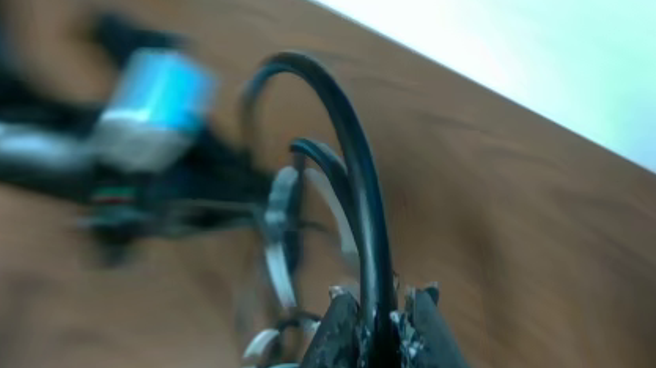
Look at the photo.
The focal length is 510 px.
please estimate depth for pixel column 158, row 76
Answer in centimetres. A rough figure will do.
~22 centimetres
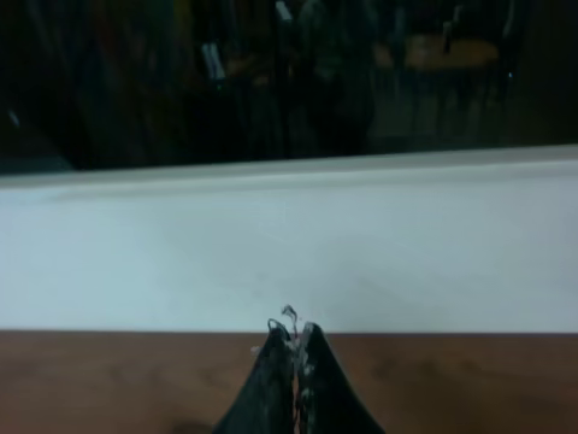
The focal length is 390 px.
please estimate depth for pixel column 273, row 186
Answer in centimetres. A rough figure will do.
~54 centimetres
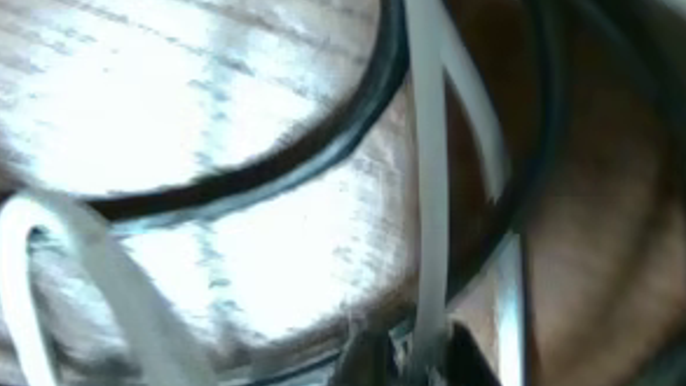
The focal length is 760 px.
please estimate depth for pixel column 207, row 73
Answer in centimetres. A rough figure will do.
~11 centimetres
